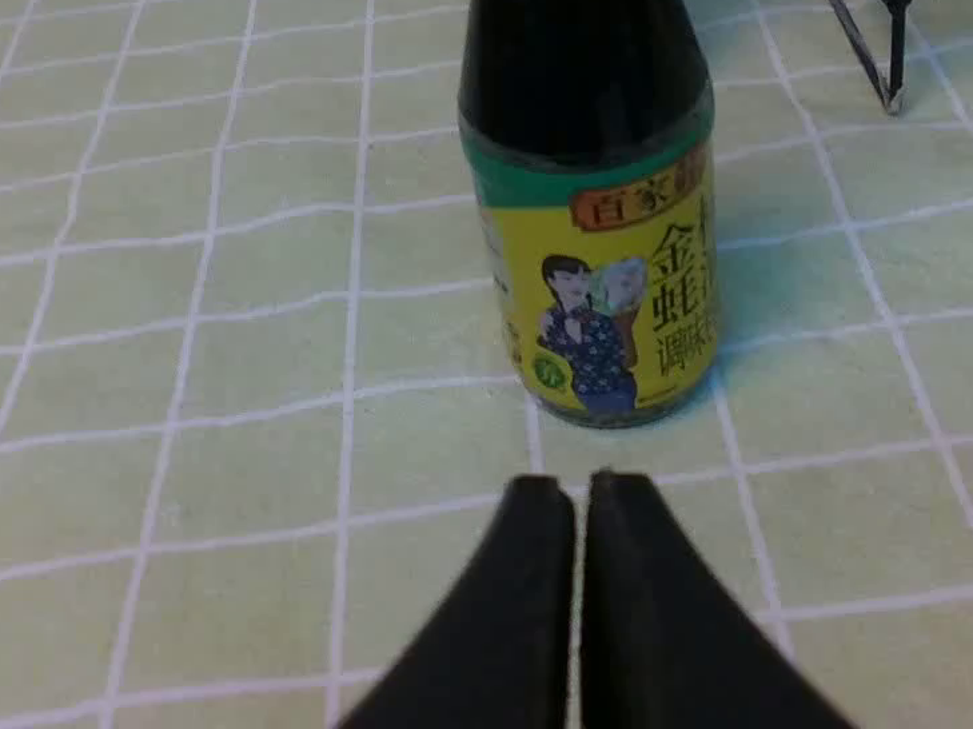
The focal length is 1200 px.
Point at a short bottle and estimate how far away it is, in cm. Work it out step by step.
Location: (594, 142)
Opposite edges: (458, 100), (712, 92)
Span in pixels = sqrt((712 - 458)**2 + (100 - 92)**2) = 254 px
True span ~ 5.3 cm
Depth = focal length * true span / span in pixels = 1200 * 5.3 / 254 = 25.0 cm
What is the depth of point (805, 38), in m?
0.42
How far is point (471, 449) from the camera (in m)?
0.30
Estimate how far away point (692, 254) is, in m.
0.27
